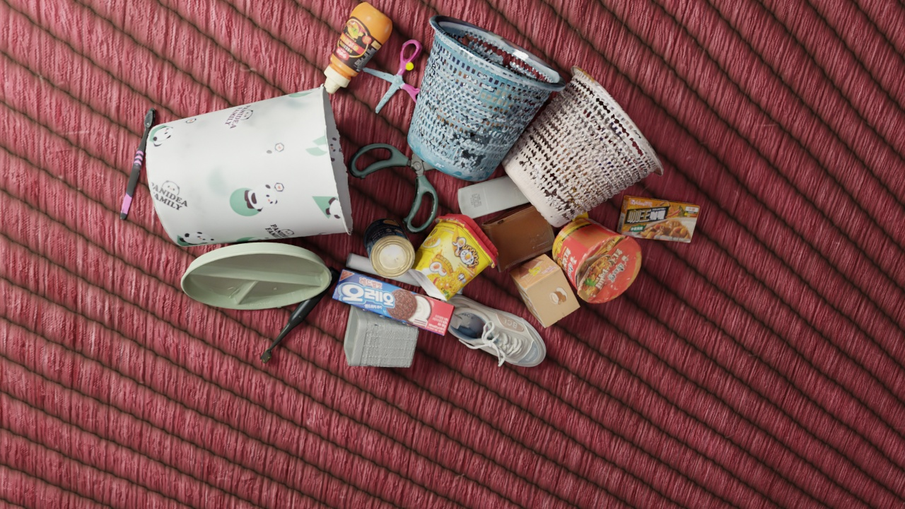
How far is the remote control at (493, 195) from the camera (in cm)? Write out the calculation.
Edges: (459, 208), (520, 190)
Physical size across the view ≈ 11.4 cm
Size in the image = √((520 − 459)² + (208 − 190)²) = 64 px
Focal length ≈ 650 px
Distance = focal length × physical size / size in the image = 650 × 11.4 / 64 = 115.8 cm
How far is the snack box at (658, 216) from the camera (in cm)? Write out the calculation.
Edges: (619, 214), (696, 224)
Physical size across the view ≈ 14.7 cm
Size in the image = √((696 − 619)² + (224 − 214)²) = 78 px
Distance = focal length × physical size / size in the image = 650 × 14.7 / 78 = 122.5 cm
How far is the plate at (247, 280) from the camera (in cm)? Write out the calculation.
Edges: (182, 275), (331, 275)
Physical size across the view ≈ 23.8 cm
Size in the image = 331 − 182 = 149 px
Distance = focal length × physical size / size in the image = 650 × 23.8 / 149 = 103.8 cm
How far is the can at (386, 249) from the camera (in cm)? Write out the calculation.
Edges: (374, 221), (402, 274)
Physical size across the view ≈ 10.2 cm
Size in the image = √((402 − 374)² + (274 − 221)²) = 60 px
Distance = focal length × physical size / size in the image = 650 × 10.2 / 60 = 110.5 cm
